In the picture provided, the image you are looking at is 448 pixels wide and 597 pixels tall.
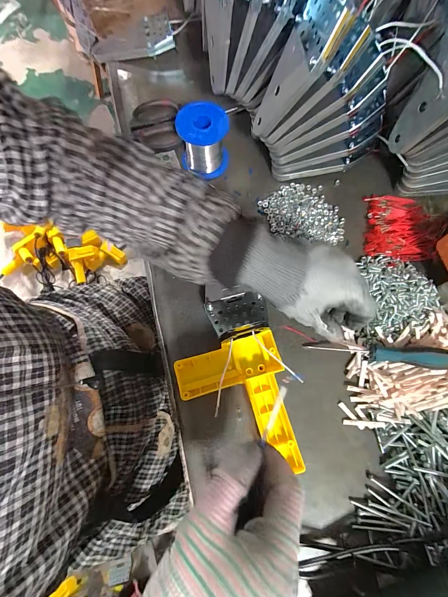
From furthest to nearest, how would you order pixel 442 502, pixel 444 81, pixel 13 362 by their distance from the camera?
pixel 442 502, pixel 444 81, pixel 13 362

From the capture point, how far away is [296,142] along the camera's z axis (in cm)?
33.0

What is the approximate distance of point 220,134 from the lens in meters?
0.331

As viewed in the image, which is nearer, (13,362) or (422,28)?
(13,362)

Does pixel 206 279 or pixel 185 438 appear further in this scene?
pixel 185 438

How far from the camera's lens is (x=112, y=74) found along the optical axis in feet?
1.577

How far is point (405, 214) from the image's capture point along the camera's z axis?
0.365 m

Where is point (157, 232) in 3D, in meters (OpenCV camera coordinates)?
(-0.061, -0.061, 0.251)

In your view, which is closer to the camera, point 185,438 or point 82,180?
point 82,180

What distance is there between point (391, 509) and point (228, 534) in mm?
226

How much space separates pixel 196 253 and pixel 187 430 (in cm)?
20.2

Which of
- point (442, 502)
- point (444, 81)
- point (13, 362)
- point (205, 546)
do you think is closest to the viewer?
point (205, 546)

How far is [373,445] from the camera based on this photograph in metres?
0.296

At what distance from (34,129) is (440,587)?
501 millimetres

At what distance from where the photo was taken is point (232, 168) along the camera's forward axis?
15.58 inches

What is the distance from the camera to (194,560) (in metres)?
0.150

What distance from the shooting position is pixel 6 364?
18.3 cm

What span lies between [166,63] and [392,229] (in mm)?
440

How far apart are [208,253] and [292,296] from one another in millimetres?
82

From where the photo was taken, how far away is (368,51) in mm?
251

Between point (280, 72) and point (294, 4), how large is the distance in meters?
0.049

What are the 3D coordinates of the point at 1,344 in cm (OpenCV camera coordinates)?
(-14.4, 3.0, 18.0)

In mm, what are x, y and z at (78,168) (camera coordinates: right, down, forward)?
(-119, -107, 228)
